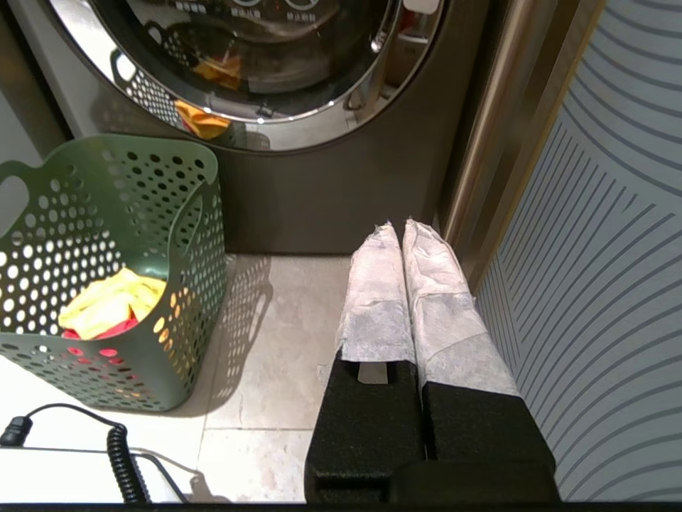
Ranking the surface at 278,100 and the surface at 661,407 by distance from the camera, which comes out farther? The surface at 278,100.
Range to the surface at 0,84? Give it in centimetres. 73.5 centimetres.
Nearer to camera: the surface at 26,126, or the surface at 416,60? The surface at 416,60.
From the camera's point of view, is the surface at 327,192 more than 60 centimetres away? Yes.
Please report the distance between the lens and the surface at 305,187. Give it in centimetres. 83.3 centimetres.
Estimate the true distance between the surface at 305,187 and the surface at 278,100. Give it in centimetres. 17.4 centimetres.
